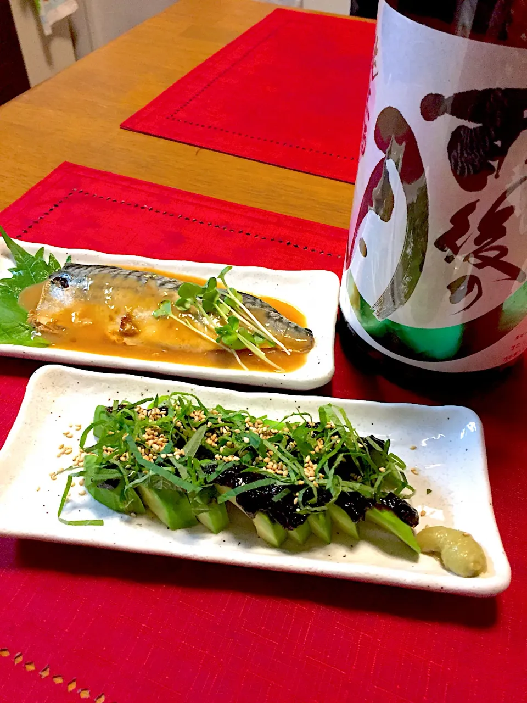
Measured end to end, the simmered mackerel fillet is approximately 16.3 cm.
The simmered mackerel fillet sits 47.7 cm from the camera.
